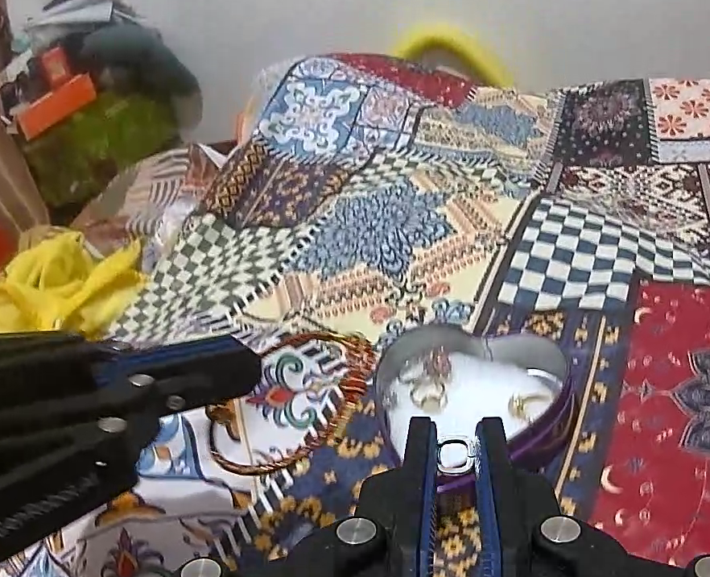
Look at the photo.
- Please tell me whether the spot at pixel [58, 368] or the spot at pixel [227, 85] is farther from the camera.
= spot at pixel [227, 85]
- Estimate the distance from the camera to the spot at pixel [690, 408]. (Unit: cm) Just the number.
= 20.3
- Tell me the distance from the viewpoint to the spot at pixel [397, 325]. (Unit: cm) Just the number.
= 32.4
- Out of the spot at pixel [544, 205] and the spot at pixel [93, 321], which is closer in?
= spot at pixel [544, 205]
- Give me the depth of the spot at pixel [158, 155]. (Unit: cm) Just the number.
= 116.9
- How far off is the spot at pixel [58, 368] from the spot at pixel [690, 408]? (Unit: cm) Just the number.
= 28.2
- Distance, the spot at pixel [227, 85] to the spot at pixel [397, 325]? (Unit: cm) Just the number.
= 160.7
